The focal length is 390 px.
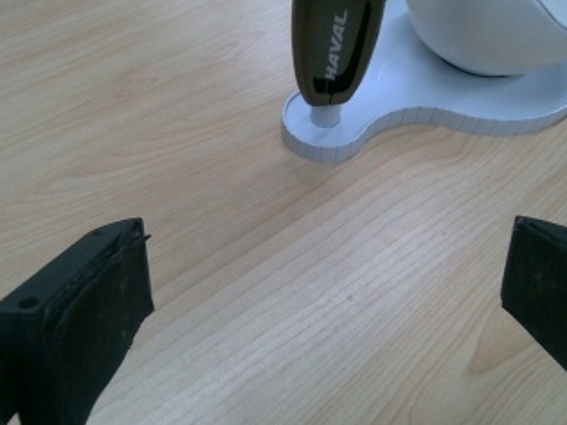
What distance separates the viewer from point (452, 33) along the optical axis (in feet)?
0.795

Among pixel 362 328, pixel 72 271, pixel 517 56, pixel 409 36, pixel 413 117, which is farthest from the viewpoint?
pixel 409 36

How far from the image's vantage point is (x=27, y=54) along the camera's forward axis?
31.5 cm

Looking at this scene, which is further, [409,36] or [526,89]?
[409,36]

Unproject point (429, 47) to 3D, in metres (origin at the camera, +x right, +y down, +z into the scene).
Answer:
(0.109, -0.124, 0.291)

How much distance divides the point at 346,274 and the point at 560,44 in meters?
0.181

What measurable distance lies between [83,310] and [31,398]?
1.5 cm

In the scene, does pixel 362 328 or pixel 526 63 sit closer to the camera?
pixel 362 328

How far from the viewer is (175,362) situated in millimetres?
196

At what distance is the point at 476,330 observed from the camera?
20.4cm

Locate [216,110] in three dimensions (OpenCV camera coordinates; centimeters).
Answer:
(-4.8, -7.4, 28.2)

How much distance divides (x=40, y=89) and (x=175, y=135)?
12.0 cm

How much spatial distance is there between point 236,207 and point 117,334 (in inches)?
6.46

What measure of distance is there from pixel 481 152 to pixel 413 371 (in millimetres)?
154

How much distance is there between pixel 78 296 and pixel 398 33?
1.002 ft

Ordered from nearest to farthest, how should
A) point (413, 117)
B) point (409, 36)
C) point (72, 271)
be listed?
point (72, 271), point (413, 117), point (409, 36)

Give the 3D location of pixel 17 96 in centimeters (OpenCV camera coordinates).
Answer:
(-20.0, -8.7, 29.1)

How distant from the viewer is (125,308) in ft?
0.272

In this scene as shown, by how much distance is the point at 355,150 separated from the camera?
10.12 inches

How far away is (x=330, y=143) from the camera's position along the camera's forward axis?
249 mm

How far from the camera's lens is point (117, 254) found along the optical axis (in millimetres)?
80

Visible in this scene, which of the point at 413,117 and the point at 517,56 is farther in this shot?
the point at 413,117

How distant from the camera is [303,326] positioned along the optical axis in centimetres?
20.5
